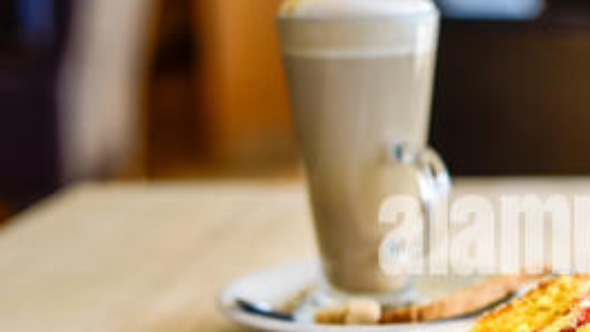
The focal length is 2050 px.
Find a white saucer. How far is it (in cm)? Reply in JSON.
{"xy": [306, 279], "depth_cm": 95.6}
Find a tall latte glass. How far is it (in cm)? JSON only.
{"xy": [361, 121], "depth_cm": 90.9}
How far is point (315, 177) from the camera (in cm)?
92.7
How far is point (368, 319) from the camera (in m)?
0.872
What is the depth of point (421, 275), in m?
0.984
